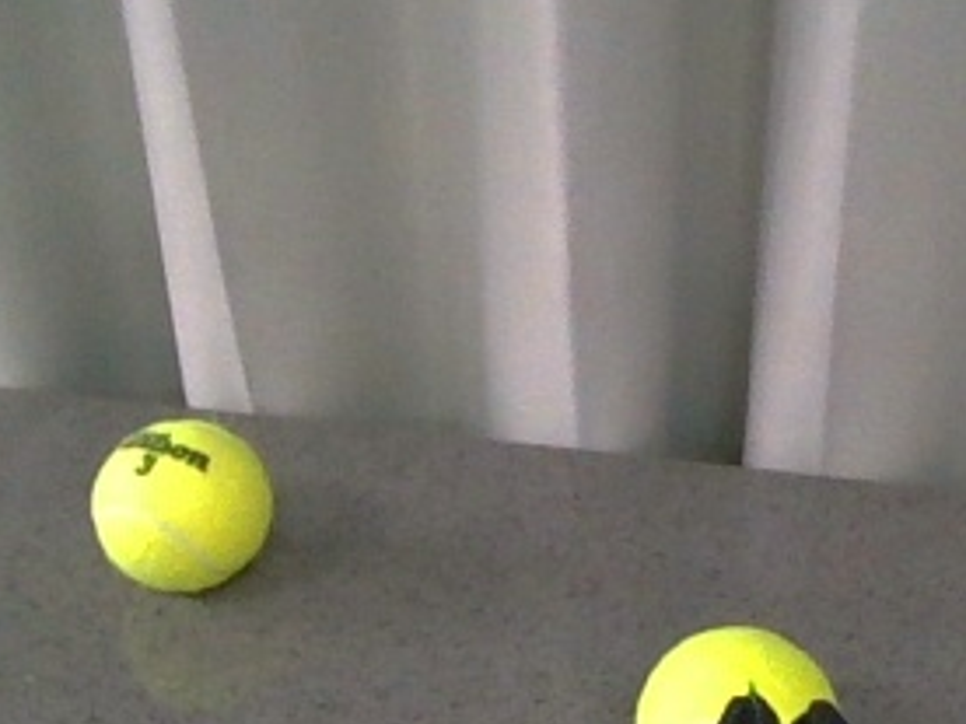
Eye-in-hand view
To grasp the ball at pixel 183,494, what opening width is needed?
[A] 6.7 cm
[B] 12.0 cm
A
Quick one: depth of the ball at pixel 183,494?
[A] 25.2 cm
[B] 53.0 cm
B
